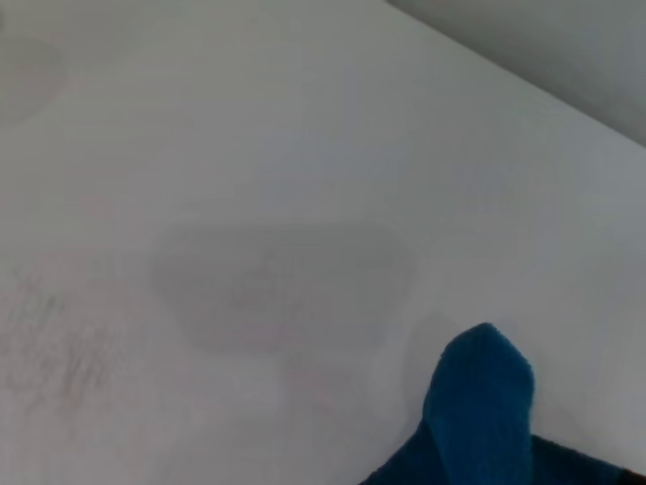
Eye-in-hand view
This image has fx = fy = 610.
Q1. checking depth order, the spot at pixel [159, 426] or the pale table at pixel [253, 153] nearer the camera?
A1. The spot at pixel [159, 426]

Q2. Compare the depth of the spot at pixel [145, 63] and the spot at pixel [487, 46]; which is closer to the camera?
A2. The spot at pixel [145, 63]

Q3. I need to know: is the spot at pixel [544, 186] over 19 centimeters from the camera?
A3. Yep

